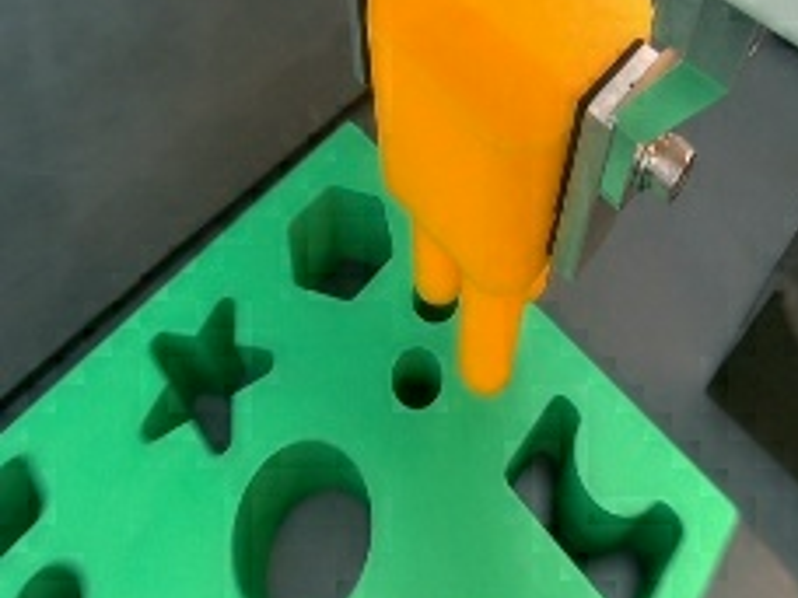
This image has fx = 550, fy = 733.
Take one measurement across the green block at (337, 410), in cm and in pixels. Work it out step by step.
True size ≈ 24.8 cm
Opposite edges: (33, 410), (635, 410)
Apparent size = 635 - 33 = 602 px
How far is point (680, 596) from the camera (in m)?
0.19
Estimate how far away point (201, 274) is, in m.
0.25
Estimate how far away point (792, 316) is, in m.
0.22
